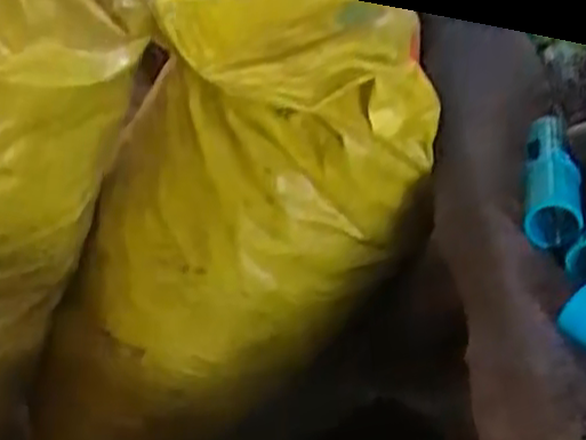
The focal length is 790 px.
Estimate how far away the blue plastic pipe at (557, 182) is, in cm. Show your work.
Edges: (554, 116), (553, 249)
True size ≈ 8.0 cm
Size in pixels = √((554 − 553)² + (249 − 116)²) = 133 px
Distance from the camera = focal length × true size / size in pixels = 790 × 8.0 / 133 = 47.5 cm
